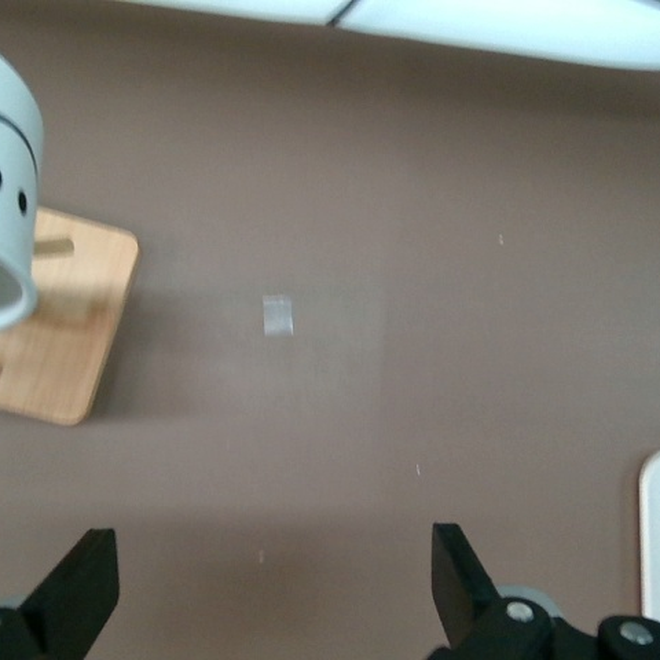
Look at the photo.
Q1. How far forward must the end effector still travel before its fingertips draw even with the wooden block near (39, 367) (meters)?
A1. 0.255 m

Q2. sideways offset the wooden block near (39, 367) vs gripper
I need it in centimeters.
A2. 20.4 cm to the left

